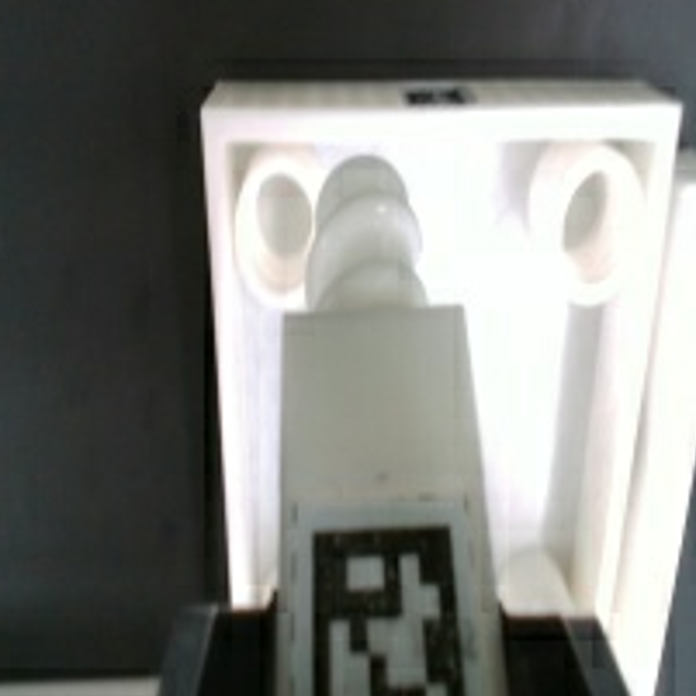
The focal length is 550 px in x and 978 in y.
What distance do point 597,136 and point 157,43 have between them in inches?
6.45

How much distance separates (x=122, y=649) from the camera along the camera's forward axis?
0.892 ft

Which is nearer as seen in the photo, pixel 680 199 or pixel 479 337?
pixel 680 199

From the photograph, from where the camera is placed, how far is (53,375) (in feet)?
0.773

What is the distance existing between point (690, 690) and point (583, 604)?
0.091m

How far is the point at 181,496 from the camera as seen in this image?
0.826 ft

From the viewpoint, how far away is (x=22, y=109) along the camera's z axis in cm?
21.0

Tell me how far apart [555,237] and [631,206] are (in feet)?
0.090

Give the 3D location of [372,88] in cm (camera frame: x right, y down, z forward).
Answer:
(0.9, -5.6, 21.0)

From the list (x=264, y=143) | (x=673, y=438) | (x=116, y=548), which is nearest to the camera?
(x=264, y=143)

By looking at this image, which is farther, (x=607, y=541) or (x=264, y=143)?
(x=607, y=541)

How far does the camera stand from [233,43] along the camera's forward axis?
8.16 inches

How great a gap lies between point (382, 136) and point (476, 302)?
0.215 feet

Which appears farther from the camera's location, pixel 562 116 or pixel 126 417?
pixel 126 417

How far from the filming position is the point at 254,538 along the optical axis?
23.6 cm

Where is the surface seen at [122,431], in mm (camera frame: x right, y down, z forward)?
(-100, 21, 243)

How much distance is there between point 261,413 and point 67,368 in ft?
0.271

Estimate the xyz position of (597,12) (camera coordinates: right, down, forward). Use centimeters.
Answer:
(9.5, -7.2, 21.1)

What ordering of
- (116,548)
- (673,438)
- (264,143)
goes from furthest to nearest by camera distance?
(116,548) → (673,438) → (264,143)

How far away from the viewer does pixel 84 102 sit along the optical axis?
0.689ft

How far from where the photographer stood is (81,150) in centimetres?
21.4

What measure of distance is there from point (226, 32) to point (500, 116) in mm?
102

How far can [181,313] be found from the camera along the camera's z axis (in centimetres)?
23.1
